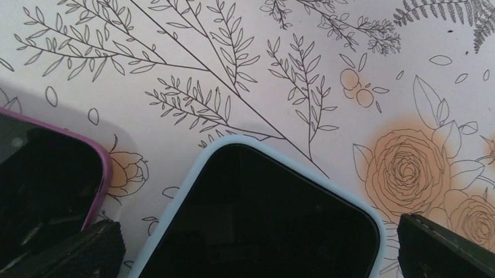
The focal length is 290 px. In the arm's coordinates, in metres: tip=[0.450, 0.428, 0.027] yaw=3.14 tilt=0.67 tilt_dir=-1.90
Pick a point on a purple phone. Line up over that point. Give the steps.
Purple phone: pixel (42, 172)
Spot straight below the gripper: (261, 233)
Error right in the image ≈ -0.069 m
Error up in the image ≈ 0.021 m
Image right, in the arm's axes = (cos(yaw), sin(yaw)) = (cos(3.14), sin(3.14)) = (-1.000, 0.002)
Image up, in the arm's axes = (-sin(yaw), cos(yaw)) = (-0.002, -1.000)
Move = error right × image right + error up × image up = -0.069 × (-1.000, 0.002) + 0.021 × (-0.002, -1.000) = (0.069, -0.021) m
Goal = tip + move = (0.450, 0.428) + (0.069, -0.021) = (0.519, 0.407) m
Distance to move = √(0.069² + (-0.021)²) = 0.072 m
Lined up before moving (within 0.02 m)? 0.072 ≥ 0.02, so no
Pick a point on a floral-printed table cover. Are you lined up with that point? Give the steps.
Floral-printed table cover: pixel (367, 66)
Spot straight below the gripper: (261, 233)
Error right in the image ≈ 0.051 m
Error up in the image ≈ 0.067 m
Image right, in the arm's axes = (cos(yaw), sin(yaw)) = (cos(3.14), sin(3.14)) = (-1.000, 0.002)
Image up, in the arm's axes = (-sin(yaw), cos(yaw)) = (-0.002, -1.000)
Move = error right × image right + error up × image up = 0.051 × (-1.000, 0.002) + 0.067 × (-0.002, -1.000) = (-0.051, -0.067) m
Goal = tip + move = (0.450, 0.428) + (-0.051, -0.067) = (0.399, 0.361) m
Distance to move = √((-0.051)² + (-0.067)²) = 0.084 m
Lined up (within 0.02 m)? 0.084 ≥ 0.02, so no
